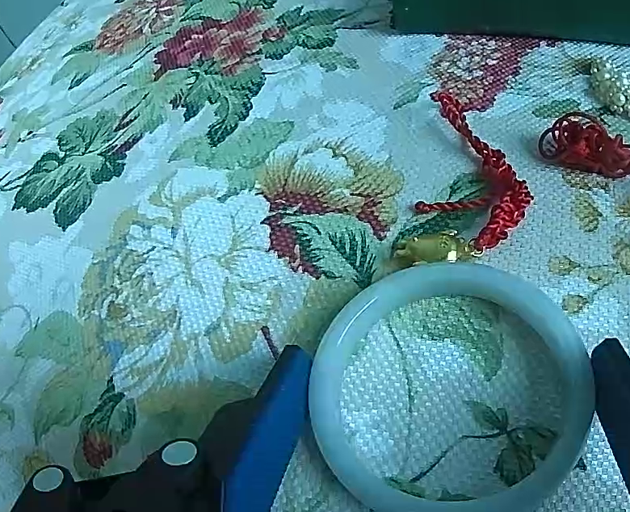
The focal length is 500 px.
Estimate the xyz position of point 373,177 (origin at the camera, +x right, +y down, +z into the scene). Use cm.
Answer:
(1.9, -2.6, 16.2)

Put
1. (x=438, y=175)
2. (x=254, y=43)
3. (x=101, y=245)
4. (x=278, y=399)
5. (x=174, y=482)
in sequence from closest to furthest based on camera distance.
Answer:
(x=174, y=482), (x=278, y=399), (x=438, y=175), (x=101, y=245), (x=254, y=43)

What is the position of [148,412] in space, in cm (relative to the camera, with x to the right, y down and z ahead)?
(-5.1, 4.5, 13.5)

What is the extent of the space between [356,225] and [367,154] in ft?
0.10

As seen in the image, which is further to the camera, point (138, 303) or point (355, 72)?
point (355, 72)

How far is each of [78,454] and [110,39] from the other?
248mm

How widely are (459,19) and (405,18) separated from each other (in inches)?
0.93

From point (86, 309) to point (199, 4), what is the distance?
20.1cm

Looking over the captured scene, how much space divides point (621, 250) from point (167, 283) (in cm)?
14.2

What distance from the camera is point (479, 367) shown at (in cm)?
11.9

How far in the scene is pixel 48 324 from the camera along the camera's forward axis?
0.536 feet

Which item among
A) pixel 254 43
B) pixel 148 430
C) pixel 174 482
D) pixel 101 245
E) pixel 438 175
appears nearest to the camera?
pixel 174 482

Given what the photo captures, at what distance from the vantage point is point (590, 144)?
136 millimetres

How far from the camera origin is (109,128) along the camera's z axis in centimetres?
21.9

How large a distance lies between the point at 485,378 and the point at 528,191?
0.190 ft

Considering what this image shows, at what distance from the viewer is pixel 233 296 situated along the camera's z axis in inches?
5.88

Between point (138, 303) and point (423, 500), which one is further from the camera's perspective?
point (138, 303)

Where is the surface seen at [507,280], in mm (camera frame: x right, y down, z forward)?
(50, 7, 123)

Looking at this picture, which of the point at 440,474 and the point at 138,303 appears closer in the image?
the point at 440,474

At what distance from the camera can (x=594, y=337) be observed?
4.48 inches

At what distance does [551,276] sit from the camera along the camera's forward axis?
0.13 meters

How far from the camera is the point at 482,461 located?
0.11 metres

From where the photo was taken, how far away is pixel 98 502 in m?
0.07
